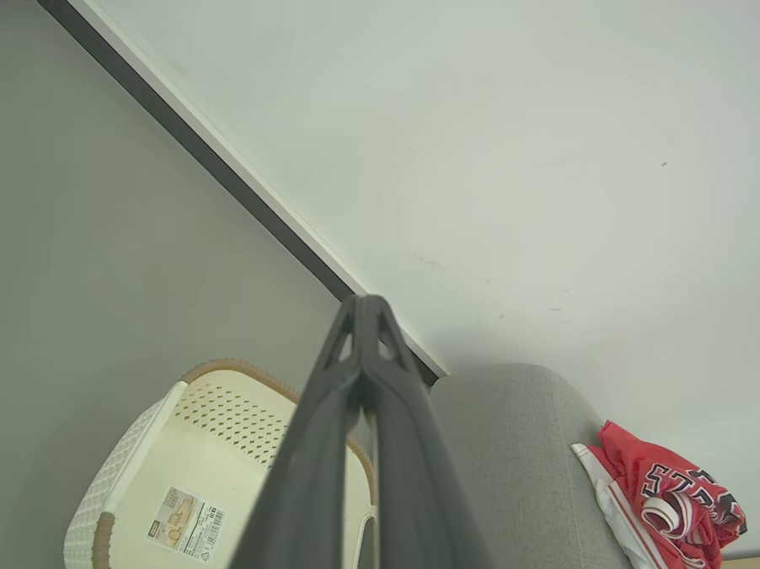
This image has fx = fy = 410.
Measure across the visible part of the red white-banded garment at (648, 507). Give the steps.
True span ≈ 13.4 cm
Endpoints: (613, 529), (707, 473)
Apparent span = sqrt((707 - 613)^2 + (529 - 473)^2) = 109 px
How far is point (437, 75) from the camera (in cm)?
54.5
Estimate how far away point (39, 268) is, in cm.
44.7
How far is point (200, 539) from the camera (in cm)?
47.3
